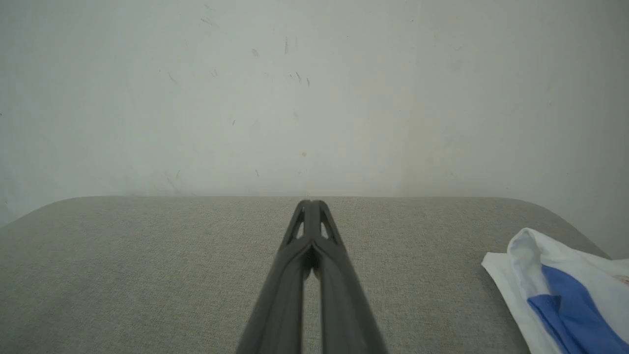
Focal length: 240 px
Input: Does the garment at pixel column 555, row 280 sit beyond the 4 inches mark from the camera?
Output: yep
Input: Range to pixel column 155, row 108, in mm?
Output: around 561 millimeters
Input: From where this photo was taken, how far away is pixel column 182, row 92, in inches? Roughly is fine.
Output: around 21 inches
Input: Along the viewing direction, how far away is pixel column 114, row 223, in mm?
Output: around 404 millimeters
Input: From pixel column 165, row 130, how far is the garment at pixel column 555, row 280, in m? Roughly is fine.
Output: around 0.71 meters
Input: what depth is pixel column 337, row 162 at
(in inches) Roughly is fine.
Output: around 21 inches
